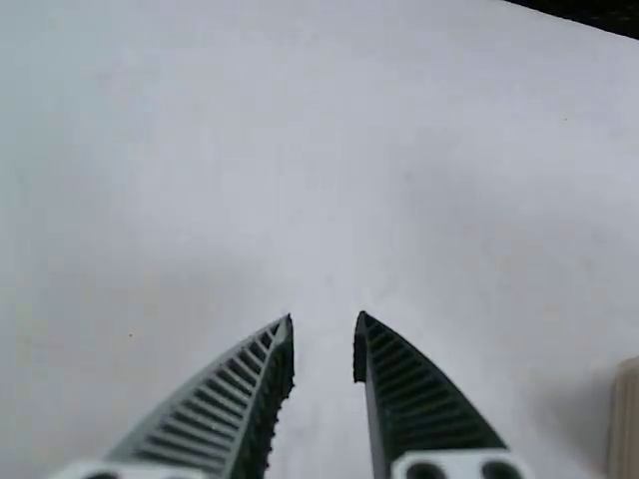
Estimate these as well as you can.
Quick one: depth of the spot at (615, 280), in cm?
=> approximately 23.0 cm
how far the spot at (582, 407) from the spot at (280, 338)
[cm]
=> approximately 16.0 cm
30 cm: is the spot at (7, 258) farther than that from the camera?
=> no
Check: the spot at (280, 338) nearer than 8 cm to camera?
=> no
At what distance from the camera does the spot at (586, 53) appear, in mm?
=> approximately 300 mm
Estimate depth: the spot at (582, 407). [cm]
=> approximately 20.2 cm
